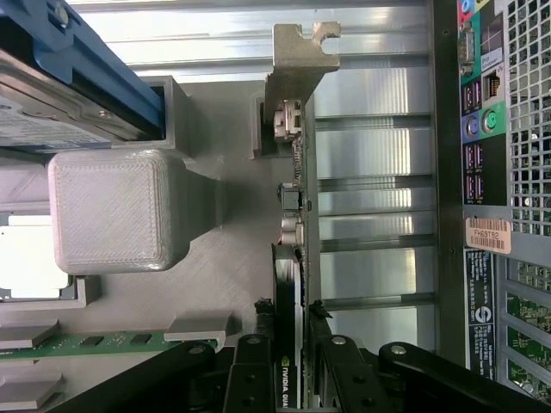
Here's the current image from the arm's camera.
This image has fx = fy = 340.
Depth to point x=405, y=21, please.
Approx. 21.9 centimeters.
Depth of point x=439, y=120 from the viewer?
Approx. 20.5 centimeters.
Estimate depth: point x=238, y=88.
Approx. 21.5 centimeters.
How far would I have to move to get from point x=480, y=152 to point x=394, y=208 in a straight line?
Approx. 6.0 centimeters.
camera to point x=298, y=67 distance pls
Approx. 9.7 centimeters.
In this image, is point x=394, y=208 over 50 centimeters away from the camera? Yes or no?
No.
